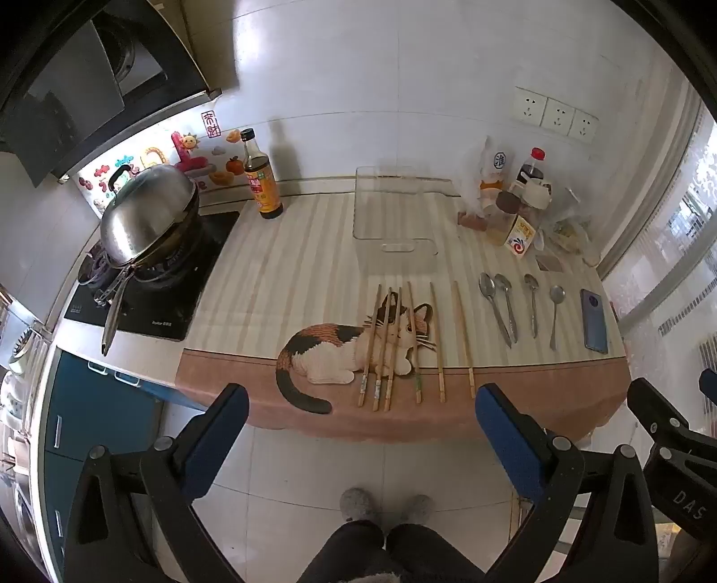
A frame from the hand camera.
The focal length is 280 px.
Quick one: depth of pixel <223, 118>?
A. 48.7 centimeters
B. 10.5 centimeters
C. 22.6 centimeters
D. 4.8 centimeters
A
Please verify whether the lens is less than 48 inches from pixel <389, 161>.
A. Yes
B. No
A
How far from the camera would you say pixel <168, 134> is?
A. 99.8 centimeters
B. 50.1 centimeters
B
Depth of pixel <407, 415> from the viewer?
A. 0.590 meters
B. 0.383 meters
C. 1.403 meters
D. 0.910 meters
B
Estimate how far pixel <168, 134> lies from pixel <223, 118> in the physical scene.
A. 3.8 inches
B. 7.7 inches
B
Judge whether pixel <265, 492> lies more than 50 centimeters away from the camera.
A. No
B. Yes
B
